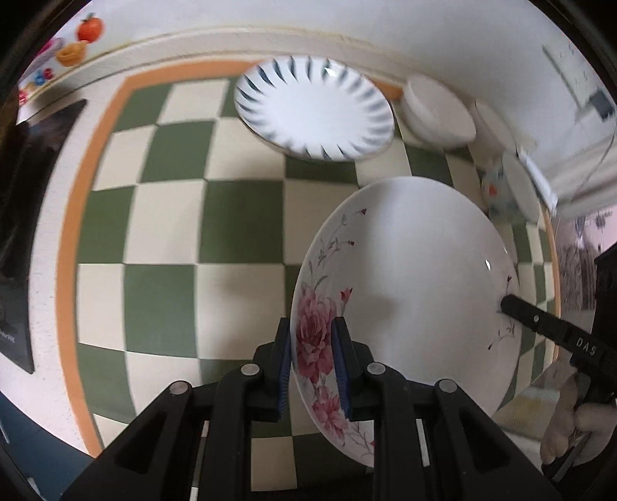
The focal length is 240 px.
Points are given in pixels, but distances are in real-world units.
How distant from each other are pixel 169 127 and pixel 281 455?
0.340m

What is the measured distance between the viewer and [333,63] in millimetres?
223

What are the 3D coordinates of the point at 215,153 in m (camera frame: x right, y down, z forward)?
(-0.091, -0.103, 0.194)

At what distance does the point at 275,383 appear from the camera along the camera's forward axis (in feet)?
0.229

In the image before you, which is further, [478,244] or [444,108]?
[444,108]

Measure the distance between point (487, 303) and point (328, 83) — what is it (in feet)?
0.979

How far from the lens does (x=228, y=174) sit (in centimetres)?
19.3

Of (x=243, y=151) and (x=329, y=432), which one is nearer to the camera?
(x=329, y=432)

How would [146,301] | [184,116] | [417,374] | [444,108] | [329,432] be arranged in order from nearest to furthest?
[329,432] < [417,374] < [146,301] < [184,116] < [444,108]

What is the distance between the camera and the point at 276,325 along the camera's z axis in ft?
0.587

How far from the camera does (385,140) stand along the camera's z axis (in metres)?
0.219

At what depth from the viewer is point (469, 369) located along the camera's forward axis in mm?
137

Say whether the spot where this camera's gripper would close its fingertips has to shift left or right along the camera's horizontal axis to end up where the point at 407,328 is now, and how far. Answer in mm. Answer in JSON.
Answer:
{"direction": "right", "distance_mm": 64}

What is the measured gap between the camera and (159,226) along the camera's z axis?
6.74 inches

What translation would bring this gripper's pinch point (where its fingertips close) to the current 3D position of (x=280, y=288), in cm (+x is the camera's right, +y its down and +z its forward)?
(-2.4, -1.3, 5.5)

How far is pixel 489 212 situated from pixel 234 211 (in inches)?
13.33

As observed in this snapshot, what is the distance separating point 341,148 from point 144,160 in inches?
8.02

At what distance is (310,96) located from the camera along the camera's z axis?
0.761ft

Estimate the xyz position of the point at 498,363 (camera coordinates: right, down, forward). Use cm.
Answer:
(14.8, 8.1, 13.0)

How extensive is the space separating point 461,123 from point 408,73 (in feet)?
0.441

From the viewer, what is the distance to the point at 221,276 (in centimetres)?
17.6

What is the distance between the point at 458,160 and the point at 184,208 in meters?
0.349

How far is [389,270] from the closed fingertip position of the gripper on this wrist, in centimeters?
5.7

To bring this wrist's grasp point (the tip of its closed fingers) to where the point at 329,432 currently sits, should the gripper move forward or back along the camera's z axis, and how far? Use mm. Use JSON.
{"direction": "back", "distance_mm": 32}

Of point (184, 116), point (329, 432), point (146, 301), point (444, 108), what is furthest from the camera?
point (444, 108)

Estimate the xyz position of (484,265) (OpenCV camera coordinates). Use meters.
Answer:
(0.135, 0.003, 0.148)

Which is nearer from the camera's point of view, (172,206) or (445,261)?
(445,261)
